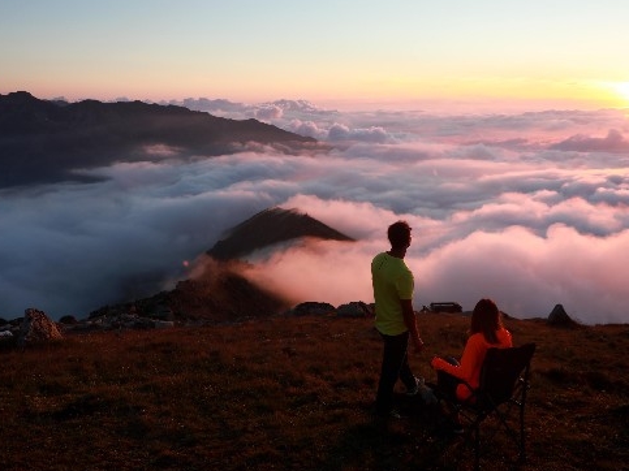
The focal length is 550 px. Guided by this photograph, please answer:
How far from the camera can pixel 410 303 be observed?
8853 millimetres

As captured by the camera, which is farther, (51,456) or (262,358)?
(262,358)

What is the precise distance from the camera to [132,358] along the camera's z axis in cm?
1594

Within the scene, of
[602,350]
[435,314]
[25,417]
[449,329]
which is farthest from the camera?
[435,314]

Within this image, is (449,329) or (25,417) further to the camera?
(449,329)

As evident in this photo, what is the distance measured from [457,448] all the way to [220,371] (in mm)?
7080

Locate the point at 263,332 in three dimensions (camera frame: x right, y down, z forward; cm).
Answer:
(-212, 407, 2290)

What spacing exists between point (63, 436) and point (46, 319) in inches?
414

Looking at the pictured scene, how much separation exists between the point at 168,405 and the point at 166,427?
130 centimetres

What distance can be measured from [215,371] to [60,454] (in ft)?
17.3

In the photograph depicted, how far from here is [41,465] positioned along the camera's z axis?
8.95 m

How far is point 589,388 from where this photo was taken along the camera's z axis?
44.3 ft

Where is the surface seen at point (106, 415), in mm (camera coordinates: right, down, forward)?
(-4243, 3684, 11259)

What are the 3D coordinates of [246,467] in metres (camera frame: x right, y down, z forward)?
(-1.07, 3.68, 8.75)

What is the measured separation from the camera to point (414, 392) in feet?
34.6

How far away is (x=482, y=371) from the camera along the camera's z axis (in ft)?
26.2

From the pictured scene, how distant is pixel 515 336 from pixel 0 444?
18647mm

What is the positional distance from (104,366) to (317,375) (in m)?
5.88

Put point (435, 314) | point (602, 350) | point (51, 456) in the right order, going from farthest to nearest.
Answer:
point (435, 314) → point (602, 350) → point (51, 456)

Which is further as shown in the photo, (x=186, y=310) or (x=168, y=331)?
(x=186, y=310)

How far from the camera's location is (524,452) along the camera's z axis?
352 inches

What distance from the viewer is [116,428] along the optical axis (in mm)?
10611

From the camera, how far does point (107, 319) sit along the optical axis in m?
31.9
